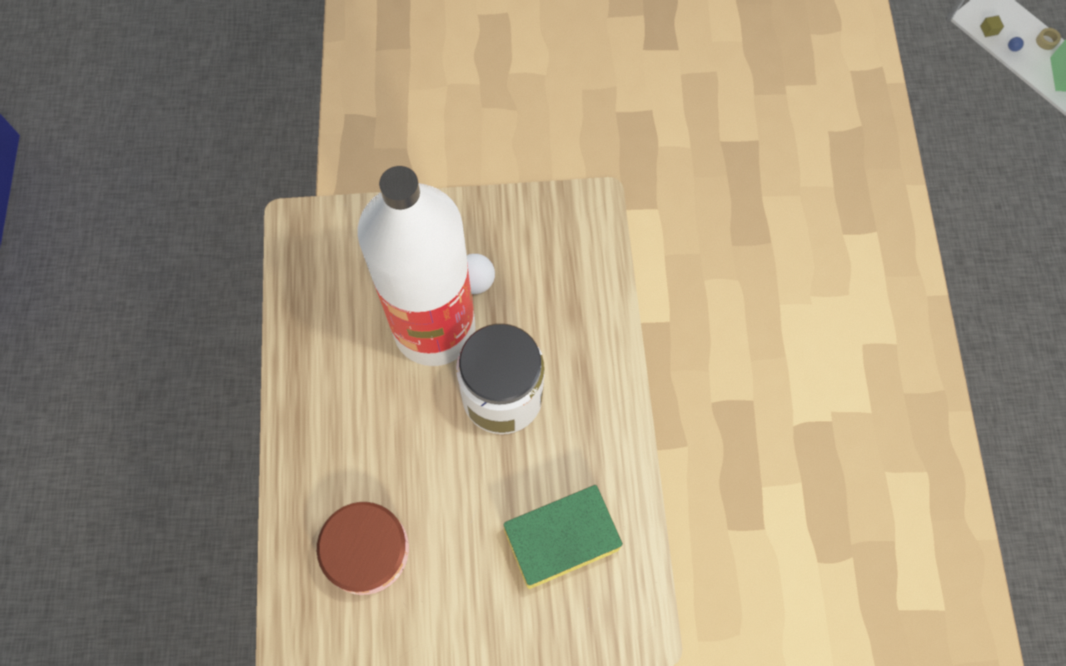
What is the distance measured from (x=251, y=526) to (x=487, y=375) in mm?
1109

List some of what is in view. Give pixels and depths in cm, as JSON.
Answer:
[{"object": "jar", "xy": [500, 378], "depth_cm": 88.1}, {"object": "bottle", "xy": [419, 266], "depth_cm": 78.2}]

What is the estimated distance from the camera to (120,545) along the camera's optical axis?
1.803m

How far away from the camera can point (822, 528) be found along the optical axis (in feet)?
3.123

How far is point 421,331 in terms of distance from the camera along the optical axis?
908mm

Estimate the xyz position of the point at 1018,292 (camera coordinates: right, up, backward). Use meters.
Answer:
(1.017, 0.085, -2.003)

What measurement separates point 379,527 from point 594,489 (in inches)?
8.22

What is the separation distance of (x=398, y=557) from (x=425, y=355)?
20.3cm

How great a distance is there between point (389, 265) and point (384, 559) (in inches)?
11.60

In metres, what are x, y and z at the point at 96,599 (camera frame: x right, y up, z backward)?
(-0.808, -0.494, -1.769)

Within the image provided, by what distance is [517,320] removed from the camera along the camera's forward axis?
1.024m

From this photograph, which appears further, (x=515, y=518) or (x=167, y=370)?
(x=167, y=370)

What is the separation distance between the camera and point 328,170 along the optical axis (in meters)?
1.087

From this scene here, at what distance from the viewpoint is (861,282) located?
41.15 inches

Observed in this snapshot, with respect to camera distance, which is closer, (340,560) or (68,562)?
(340,560)

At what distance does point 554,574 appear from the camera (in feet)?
2.939

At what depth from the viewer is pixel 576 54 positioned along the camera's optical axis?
3.758 feet

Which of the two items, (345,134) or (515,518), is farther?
(345,134)
